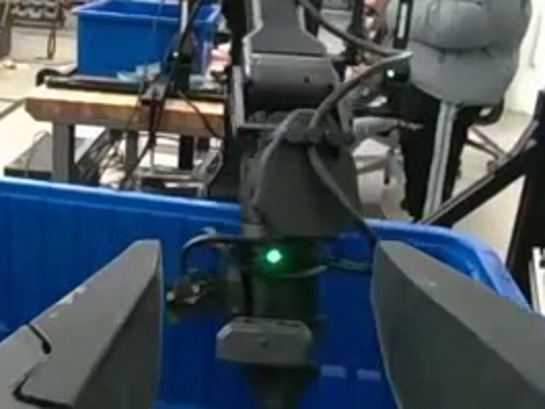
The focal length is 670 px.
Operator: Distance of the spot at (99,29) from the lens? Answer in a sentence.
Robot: The spot at (99,29) lies at roughly 2.047m from the camera.
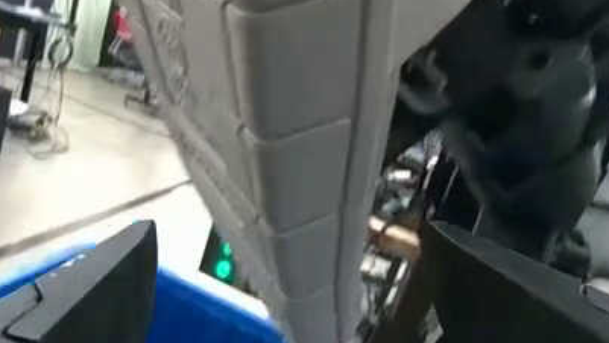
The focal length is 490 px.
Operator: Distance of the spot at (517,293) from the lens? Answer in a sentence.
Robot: The spot at (517,293) lies at roughly 0.078m from the camera.
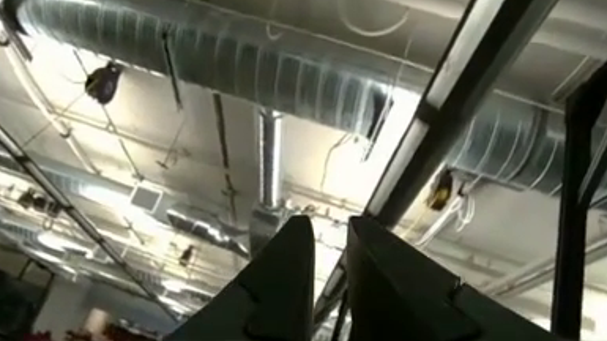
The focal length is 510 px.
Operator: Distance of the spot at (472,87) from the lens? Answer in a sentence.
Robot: The spot at (472,87) lies at roughly 1.795m from the camera.
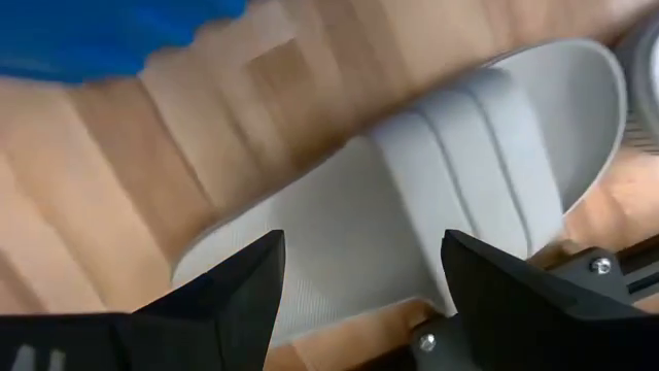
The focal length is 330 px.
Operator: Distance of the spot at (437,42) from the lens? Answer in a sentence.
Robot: The spot at (437,42) lies at roughly 0.179m from the camera.
